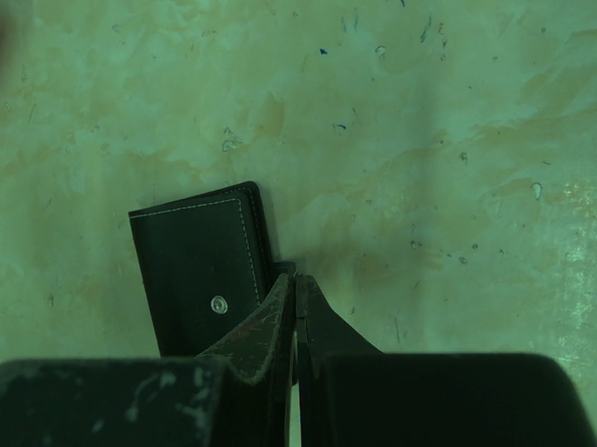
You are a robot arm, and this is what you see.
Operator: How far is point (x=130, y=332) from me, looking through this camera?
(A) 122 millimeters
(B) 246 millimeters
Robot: (B) 246 millimeters
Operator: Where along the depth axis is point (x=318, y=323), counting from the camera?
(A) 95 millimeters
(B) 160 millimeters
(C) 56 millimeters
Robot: (A) 95 millimeters
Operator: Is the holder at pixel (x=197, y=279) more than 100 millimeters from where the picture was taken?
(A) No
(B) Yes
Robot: (B) Yes
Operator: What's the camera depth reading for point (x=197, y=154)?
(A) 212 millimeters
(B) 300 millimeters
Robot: (A) 212 millimeters
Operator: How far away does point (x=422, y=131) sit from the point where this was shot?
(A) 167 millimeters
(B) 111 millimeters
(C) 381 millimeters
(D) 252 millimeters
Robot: (A) 167 millimeters
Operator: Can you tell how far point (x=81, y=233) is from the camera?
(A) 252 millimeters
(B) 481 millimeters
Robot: (A) 252 millimeters
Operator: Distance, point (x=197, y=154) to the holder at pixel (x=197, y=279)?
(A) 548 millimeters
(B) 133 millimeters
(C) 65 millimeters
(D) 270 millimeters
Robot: (C) 65 millimeters
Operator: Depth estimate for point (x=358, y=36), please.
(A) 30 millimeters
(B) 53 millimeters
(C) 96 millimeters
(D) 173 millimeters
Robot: (D) 173 millimeters
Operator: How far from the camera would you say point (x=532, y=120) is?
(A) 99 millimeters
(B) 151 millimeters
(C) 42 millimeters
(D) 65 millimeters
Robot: (B) 151 millimeters
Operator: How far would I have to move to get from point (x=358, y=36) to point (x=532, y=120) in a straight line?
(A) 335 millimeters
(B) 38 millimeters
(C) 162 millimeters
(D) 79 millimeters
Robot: (D) 79 millimeters
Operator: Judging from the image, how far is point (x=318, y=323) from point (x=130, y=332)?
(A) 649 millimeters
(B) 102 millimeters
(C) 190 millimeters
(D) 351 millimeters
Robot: (C) 190 millimeters
